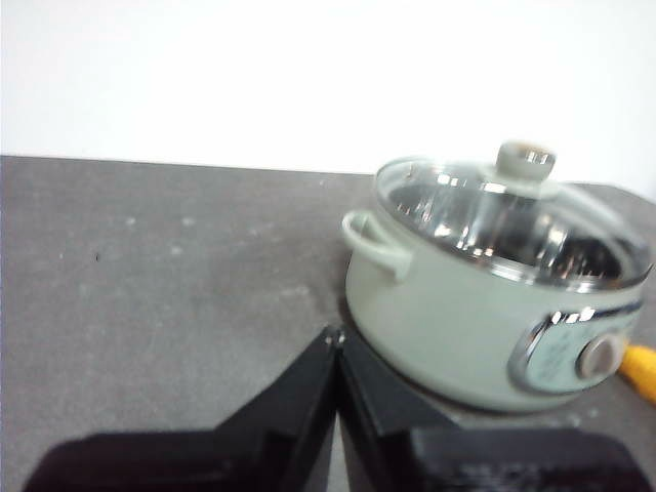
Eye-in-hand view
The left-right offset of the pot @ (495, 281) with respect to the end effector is 11.0 centimetres right.
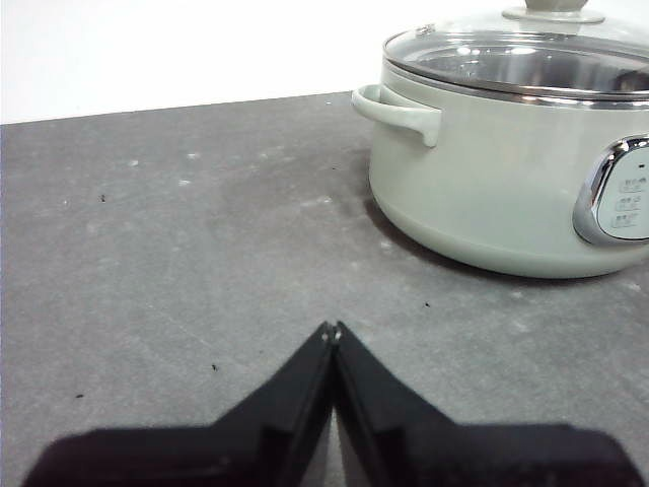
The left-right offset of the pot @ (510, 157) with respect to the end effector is 10.8 centimetres right.
